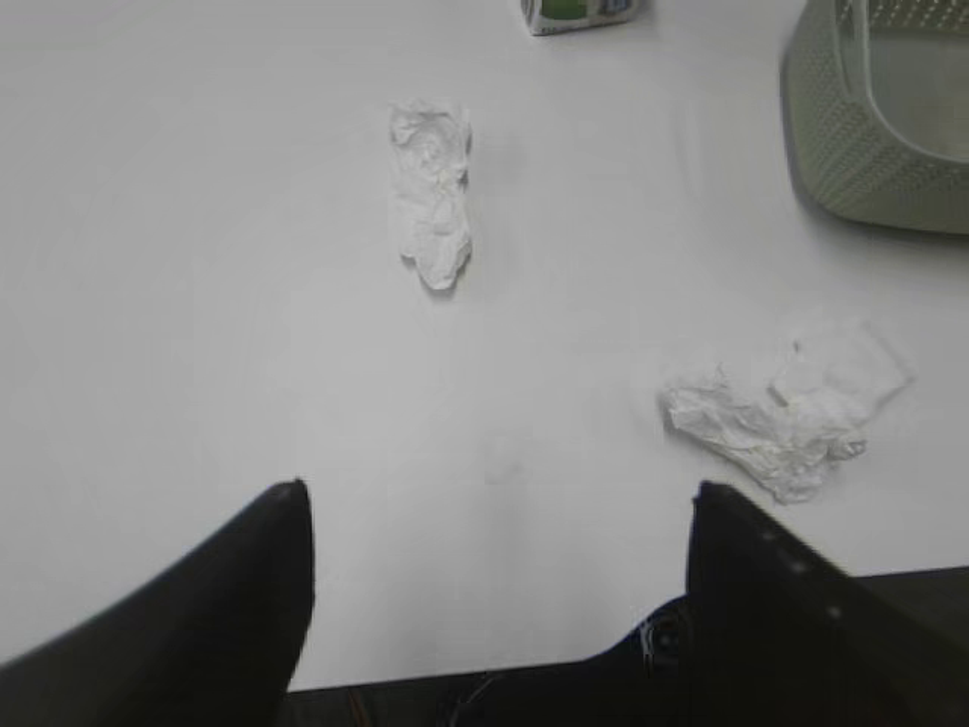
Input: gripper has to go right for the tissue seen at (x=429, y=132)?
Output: No.
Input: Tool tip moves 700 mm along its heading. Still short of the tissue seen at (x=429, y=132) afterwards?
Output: No.
